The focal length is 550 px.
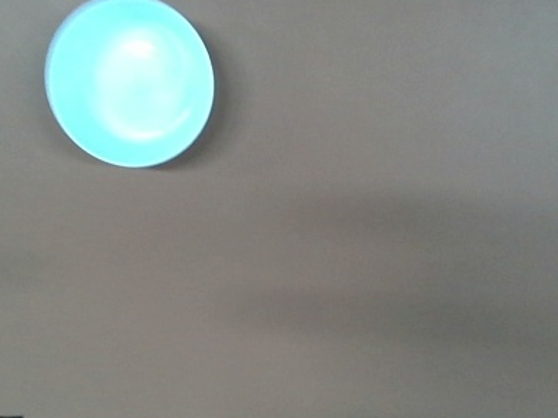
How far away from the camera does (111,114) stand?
0.424 meters

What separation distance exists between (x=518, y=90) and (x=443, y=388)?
0.266 meters

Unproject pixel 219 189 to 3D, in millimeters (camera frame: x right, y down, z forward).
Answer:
(-49, -16, 452)

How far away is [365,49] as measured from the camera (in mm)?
435

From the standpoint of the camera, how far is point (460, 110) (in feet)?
1.481

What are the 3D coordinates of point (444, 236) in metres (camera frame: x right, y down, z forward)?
(0.138, 0.024, 0.475)

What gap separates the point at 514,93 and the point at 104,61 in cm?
31.9

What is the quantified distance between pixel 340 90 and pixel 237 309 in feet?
0.663

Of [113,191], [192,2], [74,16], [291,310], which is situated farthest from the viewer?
[291,310]

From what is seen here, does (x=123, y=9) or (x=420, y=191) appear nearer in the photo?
(x=123, y=9)

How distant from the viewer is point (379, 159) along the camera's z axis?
45.6 cm

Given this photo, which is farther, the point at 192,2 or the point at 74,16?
the point at 192,2

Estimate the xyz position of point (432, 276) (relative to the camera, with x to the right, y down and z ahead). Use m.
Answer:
(0.130, 0.058, 0.482)

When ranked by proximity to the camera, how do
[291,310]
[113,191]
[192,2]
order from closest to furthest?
[192,2] → [113,191] → [291,310]

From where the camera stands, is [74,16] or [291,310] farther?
[291,310]

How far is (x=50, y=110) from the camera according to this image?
425 mm

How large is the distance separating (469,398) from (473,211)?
0.178 m

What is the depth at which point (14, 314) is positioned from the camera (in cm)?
46.2

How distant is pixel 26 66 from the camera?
41.6 cm

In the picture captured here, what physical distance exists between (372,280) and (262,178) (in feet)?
0.427

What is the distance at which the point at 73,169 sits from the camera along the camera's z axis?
1.437 ft

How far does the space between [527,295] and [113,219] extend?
0.361 meters

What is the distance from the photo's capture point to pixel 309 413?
50.6 centimetres
